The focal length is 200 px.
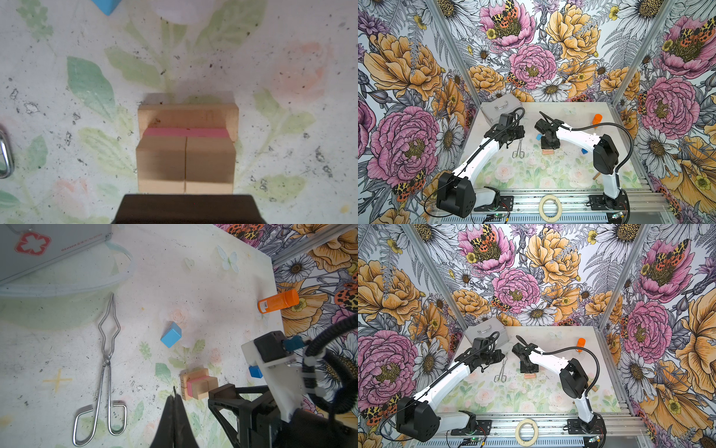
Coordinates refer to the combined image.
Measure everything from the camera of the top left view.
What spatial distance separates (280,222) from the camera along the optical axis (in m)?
0.181

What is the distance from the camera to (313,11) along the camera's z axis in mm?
133

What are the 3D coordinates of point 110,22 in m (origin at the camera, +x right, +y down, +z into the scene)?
(-0.049, -0.060, 0.146)

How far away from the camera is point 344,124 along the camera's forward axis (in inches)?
5.94

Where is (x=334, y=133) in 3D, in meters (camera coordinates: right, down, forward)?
(0.126, 0.017, 0.154)

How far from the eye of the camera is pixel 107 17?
0.145 metres

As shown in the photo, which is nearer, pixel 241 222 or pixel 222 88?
pixel 241 222

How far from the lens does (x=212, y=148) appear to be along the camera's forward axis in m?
0.112

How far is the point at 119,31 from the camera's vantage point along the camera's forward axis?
0.484 feet

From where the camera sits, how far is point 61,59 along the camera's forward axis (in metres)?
0.157

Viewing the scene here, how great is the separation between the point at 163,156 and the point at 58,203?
0.146m

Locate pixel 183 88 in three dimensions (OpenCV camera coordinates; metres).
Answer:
(0.004, -0.017, 0.154)

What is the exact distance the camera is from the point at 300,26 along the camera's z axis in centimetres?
13.6

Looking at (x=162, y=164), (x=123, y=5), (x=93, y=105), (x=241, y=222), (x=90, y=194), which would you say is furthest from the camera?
(x=90, y=194)

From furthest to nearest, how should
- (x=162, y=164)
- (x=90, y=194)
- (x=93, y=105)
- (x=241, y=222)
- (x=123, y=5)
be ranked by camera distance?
(x=90, y=194), (x=93, y=105), (x=123, y=5), (x=162, y=164), (x=241, y=222)

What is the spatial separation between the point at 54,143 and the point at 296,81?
205 mm

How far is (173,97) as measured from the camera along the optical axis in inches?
6.19

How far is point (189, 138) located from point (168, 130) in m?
0.021

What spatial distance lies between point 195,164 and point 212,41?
0.083 meters

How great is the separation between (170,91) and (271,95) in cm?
7.8

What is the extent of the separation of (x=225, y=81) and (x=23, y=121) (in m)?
0.171

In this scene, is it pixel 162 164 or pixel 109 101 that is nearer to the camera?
pixel 162 164

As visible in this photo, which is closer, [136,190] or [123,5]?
[123,5]
